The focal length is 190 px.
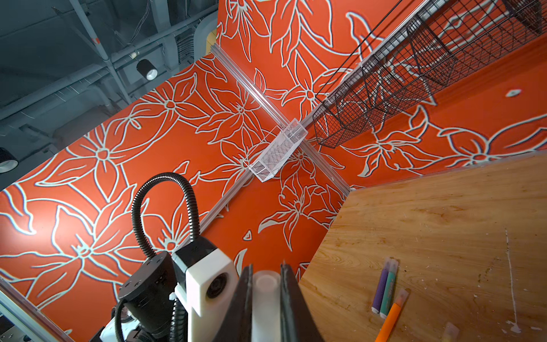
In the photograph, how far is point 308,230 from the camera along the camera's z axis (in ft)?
2.881

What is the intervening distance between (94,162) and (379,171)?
1.075 meters

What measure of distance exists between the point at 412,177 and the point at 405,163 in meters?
0.063

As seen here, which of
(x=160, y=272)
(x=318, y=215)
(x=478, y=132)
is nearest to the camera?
(x=160, y=272)

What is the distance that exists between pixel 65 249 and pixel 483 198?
1.153m

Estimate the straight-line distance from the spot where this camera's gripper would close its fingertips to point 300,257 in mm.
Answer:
821

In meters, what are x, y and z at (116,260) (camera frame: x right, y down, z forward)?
(-0.495, 0.294, 0.630)

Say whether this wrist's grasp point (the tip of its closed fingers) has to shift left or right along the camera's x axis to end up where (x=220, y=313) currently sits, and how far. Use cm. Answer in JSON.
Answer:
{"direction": "left", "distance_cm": 3.8}

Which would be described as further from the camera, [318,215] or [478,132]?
[318,215]

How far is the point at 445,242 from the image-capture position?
43.6 centimetres

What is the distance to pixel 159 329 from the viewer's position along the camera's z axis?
20.2cm

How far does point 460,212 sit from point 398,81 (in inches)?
13.59

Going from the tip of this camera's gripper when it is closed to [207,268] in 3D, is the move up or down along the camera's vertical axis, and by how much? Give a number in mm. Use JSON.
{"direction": "down", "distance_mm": 22}

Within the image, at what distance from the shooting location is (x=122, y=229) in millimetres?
654

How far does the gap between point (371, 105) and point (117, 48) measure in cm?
275.3

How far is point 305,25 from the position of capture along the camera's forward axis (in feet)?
1.941

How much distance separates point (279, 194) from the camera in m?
0.873

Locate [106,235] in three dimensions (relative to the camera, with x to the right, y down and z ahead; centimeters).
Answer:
(-53.5, 22.0, 63.6)

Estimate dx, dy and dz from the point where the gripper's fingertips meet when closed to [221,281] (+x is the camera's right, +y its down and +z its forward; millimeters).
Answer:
(-35, 34, 55)

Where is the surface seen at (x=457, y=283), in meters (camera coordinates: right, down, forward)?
(0.368, 0.214, 0.369)

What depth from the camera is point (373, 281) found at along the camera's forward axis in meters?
0.509

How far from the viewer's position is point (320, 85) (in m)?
0.692

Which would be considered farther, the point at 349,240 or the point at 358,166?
the point at 358,166

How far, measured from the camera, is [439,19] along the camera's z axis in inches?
15.62

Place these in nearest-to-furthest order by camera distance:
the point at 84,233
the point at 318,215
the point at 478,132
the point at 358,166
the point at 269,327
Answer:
the point at 269,327 < the point at 478,132 < the point at 84,233 < the point at 358,166 < the point at 318,215

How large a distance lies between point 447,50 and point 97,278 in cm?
109.9

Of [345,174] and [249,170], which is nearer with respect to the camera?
[249,170]
